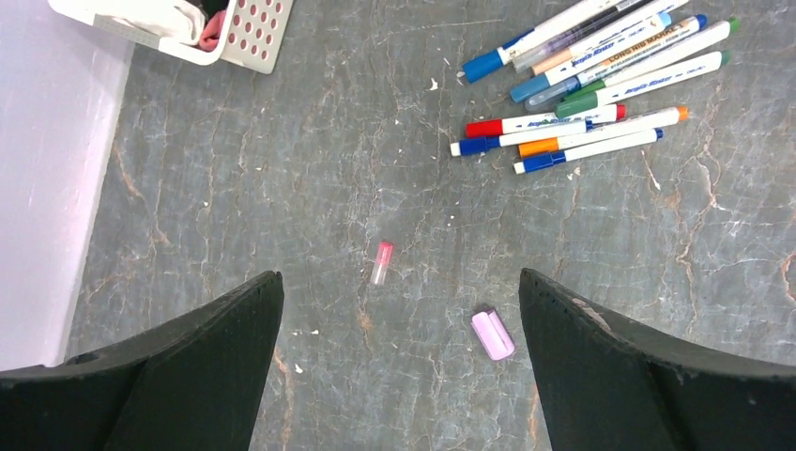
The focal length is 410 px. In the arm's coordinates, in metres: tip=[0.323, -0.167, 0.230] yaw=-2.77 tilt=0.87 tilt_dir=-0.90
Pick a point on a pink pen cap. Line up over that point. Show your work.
Pink pen cap: at (487, 324)
Spot straight below the gripper: (483, 231)
Error right in the image: about 0.006 m
Error up in the image: about -0.078 m
Image right, in the arm's axes = (cos(yaw), sin(yaw)) = (cos(-2.77), sin(-2.77)) = (-0.932, -0.363)
Image up, in the arm's axes = (-sin(yaw), cos(yaw)) = (0.363, -0.932)
Move = error right * image right + error up * image up = 0.006 * (-0.932, -0.363) + (-0.078) * (0.363, -0.932) = (-0.034, 0.071) m
New position = tip + move = (0.323, -0.167) + (-0.034, 0.071) = (0.289, -0.096) m
Distance to move = sqrt((-0.034)^2 + 0.071^2) = 0.079 m
Lined up before moving (within 0.02 m)? 0.079 >= 0.02, so no
